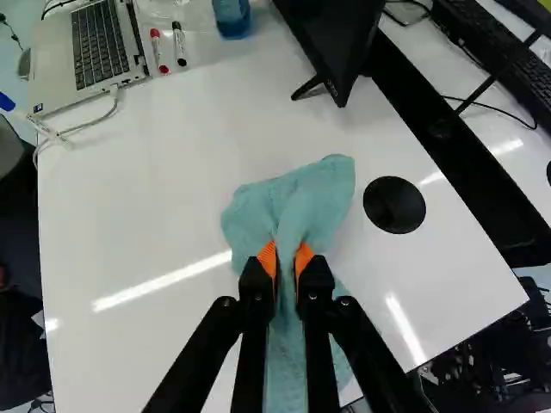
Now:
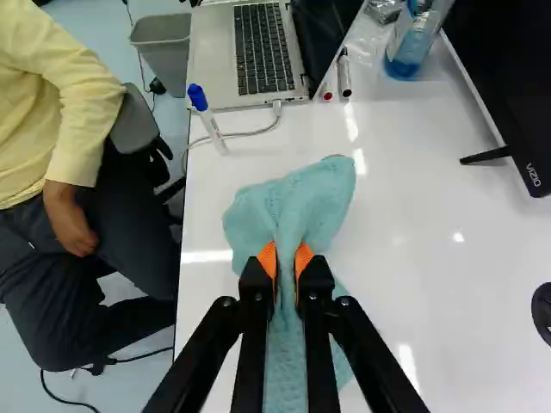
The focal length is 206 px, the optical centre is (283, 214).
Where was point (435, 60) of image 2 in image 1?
[266, 14]
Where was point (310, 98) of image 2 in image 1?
[147, 75]
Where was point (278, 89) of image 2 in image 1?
[114, 74]
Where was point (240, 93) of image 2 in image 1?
[78, 88]
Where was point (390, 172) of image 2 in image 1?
[228, 123]
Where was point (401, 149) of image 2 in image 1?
[238, 101]
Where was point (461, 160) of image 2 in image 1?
[291, 97]
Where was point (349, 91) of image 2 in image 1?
[183, 60]
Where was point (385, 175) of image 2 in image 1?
[224, 127]
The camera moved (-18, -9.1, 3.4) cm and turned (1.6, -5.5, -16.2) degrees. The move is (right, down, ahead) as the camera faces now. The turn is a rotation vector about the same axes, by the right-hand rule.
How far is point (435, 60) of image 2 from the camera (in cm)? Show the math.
Match in image 1: (266, 14)
Lens distortion: small
Corrected for the turn = (266, 14) rotated by (-1.6, 5.5, 16.2) degrees = (340, 29)
Shift in x = 340 - 435 = -95 px
Pixels from centre = 340 - 283 = 57 px
Depth = (focal length · move right - pixels from centre · move ahead) / shift = (206 · (-18) - 57 · 3.4) / (-95) = (-3708 - 193.8) / (-95) = -3901.8 / (-95) = 41.1 cm
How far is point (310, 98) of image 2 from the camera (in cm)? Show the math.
Match in image 1: (147, 75)
Lens distortion: small
Corrected for the turn = (147, 75) rotated by (-1.6, 5.5, 16.2) degrees = (215, 62)
Shift in x = 215 - 310 = -95 px
Pixels from centre = 215 - 283 = -68 px
Depth = (focal length · move right - pixels from centre · move ahead) / shift = (206 · (-18) - (-68) · 3.4) / (-95) = (-3708 - (-231.2)) / (-95) = -3476.8 / (-95) = 36.6 cm
